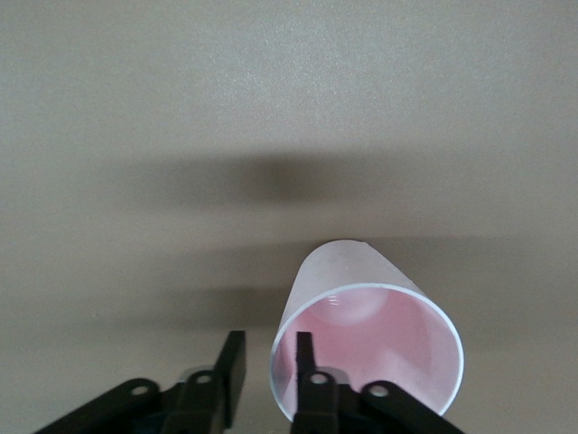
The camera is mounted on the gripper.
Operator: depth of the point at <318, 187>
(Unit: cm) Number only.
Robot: 20.1
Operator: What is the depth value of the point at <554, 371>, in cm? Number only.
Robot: 23.3
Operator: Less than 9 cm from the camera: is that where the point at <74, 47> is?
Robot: No
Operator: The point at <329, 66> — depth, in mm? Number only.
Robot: 183
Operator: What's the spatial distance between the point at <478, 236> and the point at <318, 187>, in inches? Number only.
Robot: 4.0
